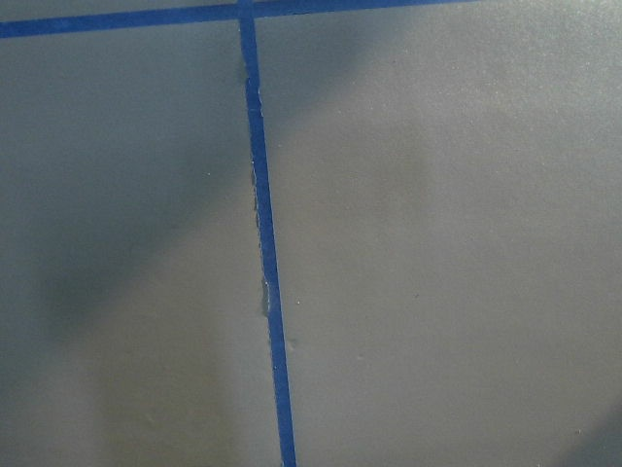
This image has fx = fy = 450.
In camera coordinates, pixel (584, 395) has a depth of 32.7 cm.
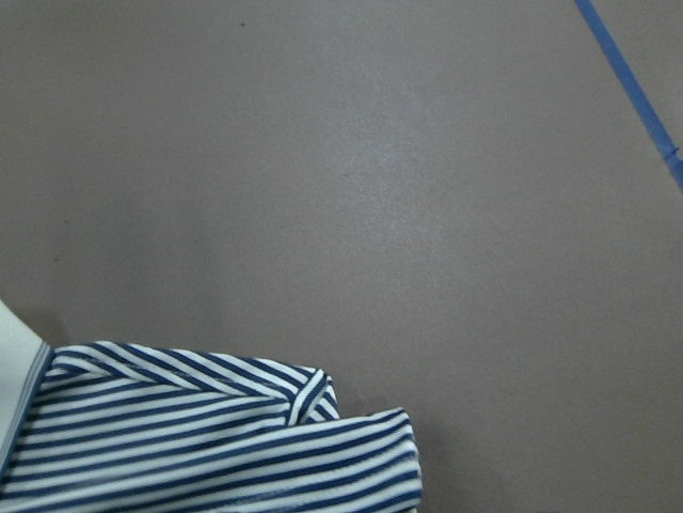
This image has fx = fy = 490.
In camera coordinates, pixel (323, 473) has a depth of 18.8 cm.
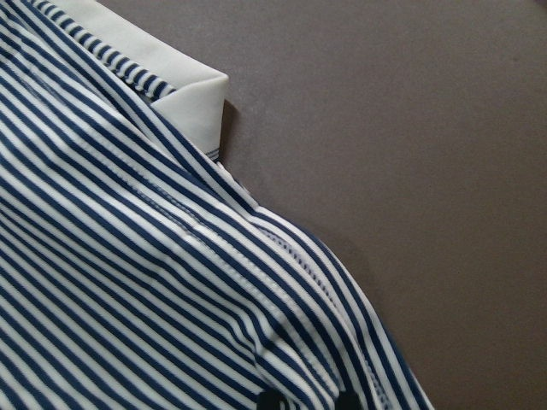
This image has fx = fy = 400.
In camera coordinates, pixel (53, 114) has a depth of 17.6 cm.
